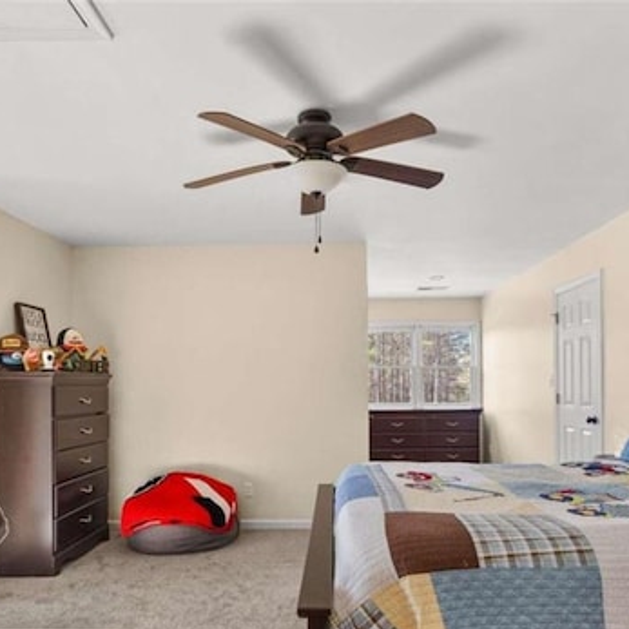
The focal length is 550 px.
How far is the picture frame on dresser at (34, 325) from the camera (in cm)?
379.0
